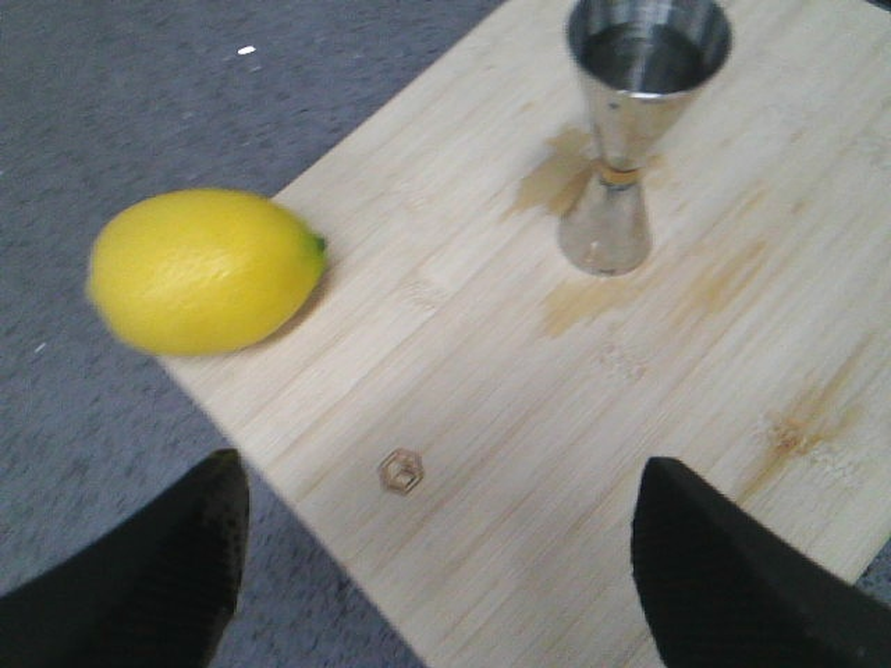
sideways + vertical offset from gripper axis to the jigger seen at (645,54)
You'd move 6.2 cm to the right and 7.0 cm up.
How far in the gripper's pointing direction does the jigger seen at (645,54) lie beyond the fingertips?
Estimated 12.4 cm.
